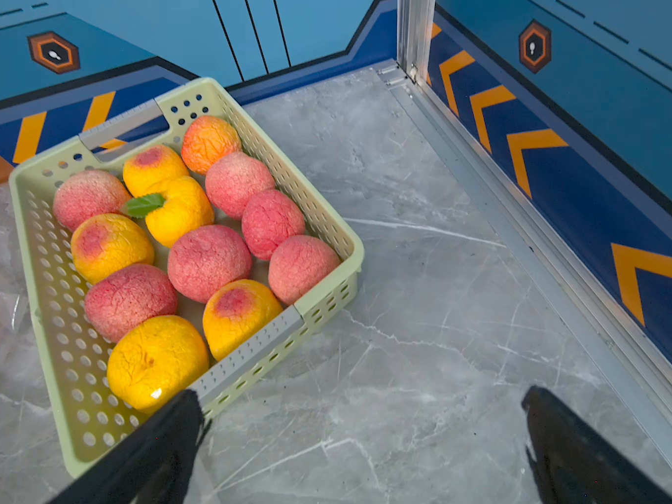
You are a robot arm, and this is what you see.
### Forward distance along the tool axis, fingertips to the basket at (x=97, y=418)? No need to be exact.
about 7 cm

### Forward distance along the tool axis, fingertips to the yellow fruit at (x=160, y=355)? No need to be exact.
about 11 cm

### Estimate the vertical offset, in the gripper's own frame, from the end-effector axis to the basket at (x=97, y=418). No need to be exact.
down: 12 cm

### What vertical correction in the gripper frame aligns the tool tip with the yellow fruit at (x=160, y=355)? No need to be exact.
down: 10 cm

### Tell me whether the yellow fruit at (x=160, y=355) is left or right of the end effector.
left

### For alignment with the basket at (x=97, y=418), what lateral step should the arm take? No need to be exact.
left: 17 cm

